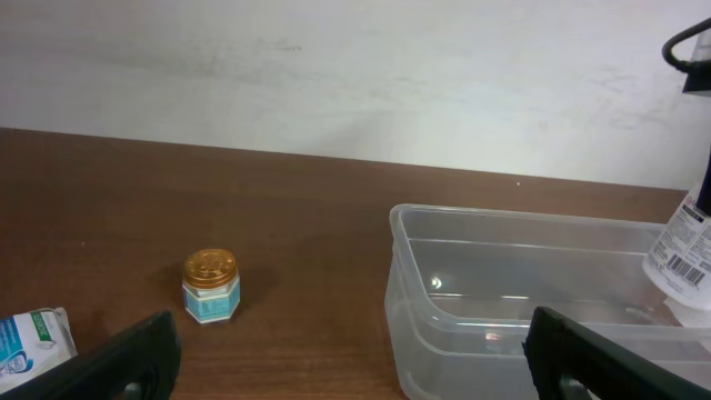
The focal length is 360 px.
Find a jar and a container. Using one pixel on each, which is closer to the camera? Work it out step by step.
Jar: pixel (211, 278), depth ≈ 27.5 cm
Container: pixel (487, 265), depth ≈ 35.0 cm
Depths: 27.5 < 35.0
Closer to the camera: jar
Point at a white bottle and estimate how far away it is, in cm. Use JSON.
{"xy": [678, 260], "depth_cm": 31.3}
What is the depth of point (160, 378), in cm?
8.6
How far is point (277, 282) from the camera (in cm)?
34.9
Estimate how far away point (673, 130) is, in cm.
67.5
